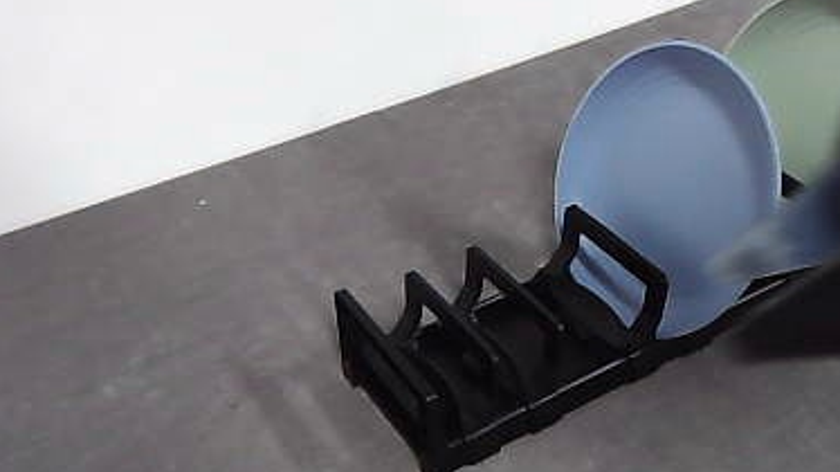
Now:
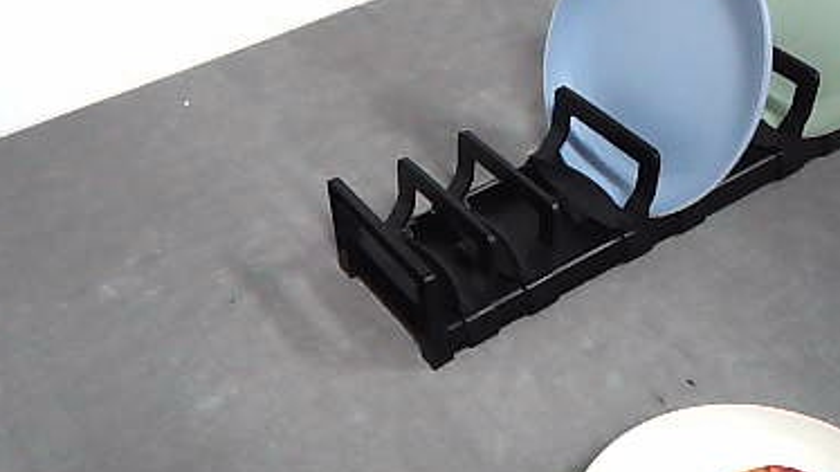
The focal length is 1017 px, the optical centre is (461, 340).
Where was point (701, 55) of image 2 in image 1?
[711, 182]
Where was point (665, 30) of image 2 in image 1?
[676, 155]
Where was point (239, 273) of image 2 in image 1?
[242, 378]
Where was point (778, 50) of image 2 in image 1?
[787, 176]
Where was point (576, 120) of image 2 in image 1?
[585, 238]
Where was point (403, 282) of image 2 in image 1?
[404, 396]
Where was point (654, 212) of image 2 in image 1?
[661, 334]
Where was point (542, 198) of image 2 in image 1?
[547, 318]
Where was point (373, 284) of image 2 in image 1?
[376, 394]
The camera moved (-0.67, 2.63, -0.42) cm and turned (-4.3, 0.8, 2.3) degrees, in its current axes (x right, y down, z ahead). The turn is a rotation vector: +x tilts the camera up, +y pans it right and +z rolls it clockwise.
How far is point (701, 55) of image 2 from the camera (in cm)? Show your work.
Match in image 1: (711, 182)
Lens distortion: small
With the camera's turn undone = (711, 182) rotated by (4.3, -0.8, -2.3) degrees = (691, 94)
Disparity in y = 94 - 55 = 39 px
Pixels from centre = 94 - 340 = -246 px
Depth = (focal length * move down - pixels from centre * move ahead) / disparity = (1017 * 2.63 - (-246) * (-0.42)) / 39 = (2674.71 - 103.32) / 39 = 2571.39 / 39 = 65.9 cm
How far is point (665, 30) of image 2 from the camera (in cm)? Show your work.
Match in image 1: (676, 155)
Lens distortion: small
With the camera's turn undone = (676, 155) rotated by (4.3, -0.8, -2.3) degrees = (655, 67)
Disparity in y = 67 - 30 = 37 px
Pixels from centre = 67 - 340 = -273 px
Depth = (focal length * move down - pixels from centre * move ahead) / disparity = (1017 * 2.63 - (-273) * (-0.42)) / 37 = (2674.71 - 114.66) / 37 = 2560.05 / 37 = 69.2 cm
